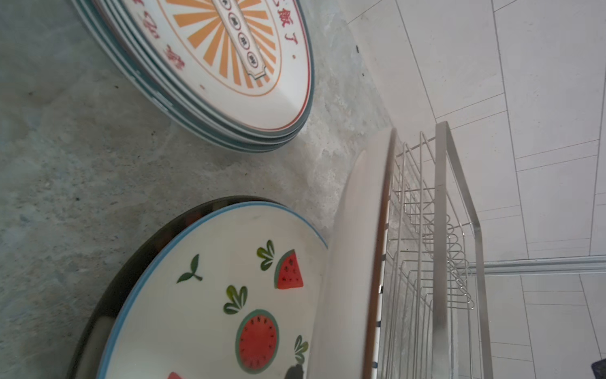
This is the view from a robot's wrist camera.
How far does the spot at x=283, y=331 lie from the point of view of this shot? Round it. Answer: 0.21 metres
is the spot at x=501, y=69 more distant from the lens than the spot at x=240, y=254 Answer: yes
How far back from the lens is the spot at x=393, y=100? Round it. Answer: 0.59 metres
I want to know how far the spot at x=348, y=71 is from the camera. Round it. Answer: 0.45 metres
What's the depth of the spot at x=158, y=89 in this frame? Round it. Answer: 0.16 metres
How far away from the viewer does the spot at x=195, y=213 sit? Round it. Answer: 0.16 metres
